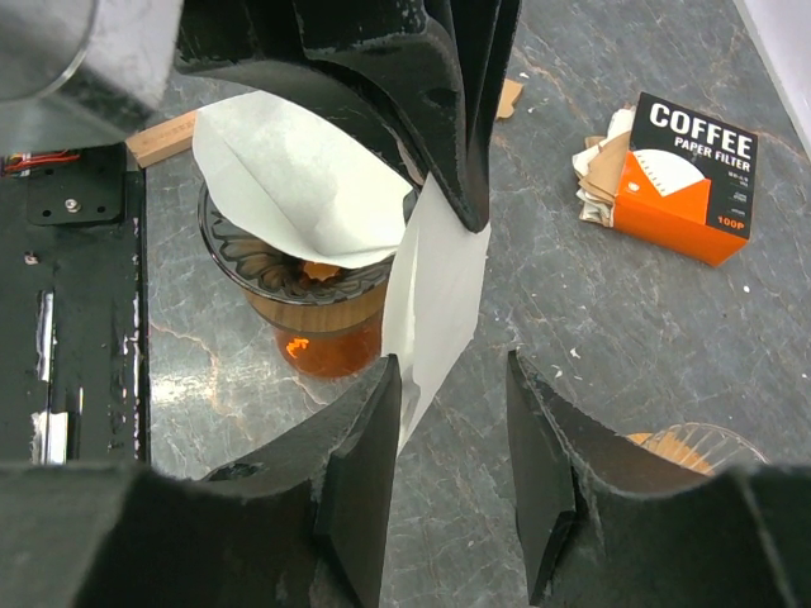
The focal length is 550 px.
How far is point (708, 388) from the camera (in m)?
0.50
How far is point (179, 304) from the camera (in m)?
0.45
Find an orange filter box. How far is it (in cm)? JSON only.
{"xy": [683, 202], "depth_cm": 50.4}
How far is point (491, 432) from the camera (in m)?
0.45
